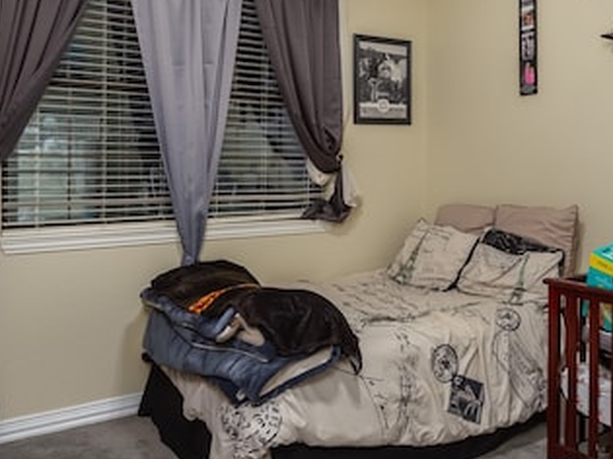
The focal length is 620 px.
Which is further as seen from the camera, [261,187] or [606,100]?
[261,187]

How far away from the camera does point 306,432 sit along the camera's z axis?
2095mm

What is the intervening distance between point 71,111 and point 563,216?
2362 mm

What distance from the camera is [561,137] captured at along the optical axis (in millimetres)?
3004

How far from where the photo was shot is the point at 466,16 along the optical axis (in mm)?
3532

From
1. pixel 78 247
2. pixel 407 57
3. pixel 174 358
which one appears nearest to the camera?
pixel 174 358

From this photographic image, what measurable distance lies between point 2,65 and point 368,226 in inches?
80.6

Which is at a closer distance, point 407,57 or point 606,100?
point 606,100

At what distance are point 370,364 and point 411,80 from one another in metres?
2.15

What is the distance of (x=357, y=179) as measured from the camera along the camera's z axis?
3683 mm

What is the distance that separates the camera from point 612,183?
9.13ft

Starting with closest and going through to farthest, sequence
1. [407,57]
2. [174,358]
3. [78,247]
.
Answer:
[174,358] < [78,247] < [407,57]

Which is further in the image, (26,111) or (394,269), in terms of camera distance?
(394,269)

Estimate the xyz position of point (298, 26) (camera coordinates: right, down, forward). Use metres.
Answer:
(-0.04, -1.10, 3.31)

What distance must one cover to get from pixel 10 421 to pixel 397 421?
67.6 inches

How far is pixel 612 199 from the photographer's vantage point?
2787 millimetres

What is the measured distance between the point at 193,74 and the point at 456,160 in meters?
1.62

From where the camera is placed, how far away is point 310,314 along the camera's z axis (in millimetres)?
2150

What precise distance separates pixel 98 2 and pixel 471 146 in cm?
211

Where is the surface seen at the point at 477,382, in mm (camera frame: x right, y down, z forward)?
(674, 591, 2431)

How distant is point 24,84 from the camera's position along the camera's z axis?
274 centimetres

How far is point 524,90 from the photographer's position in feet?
10.4

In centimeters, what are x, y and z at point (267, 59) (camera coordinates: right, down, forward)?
(-20, -93, 337)
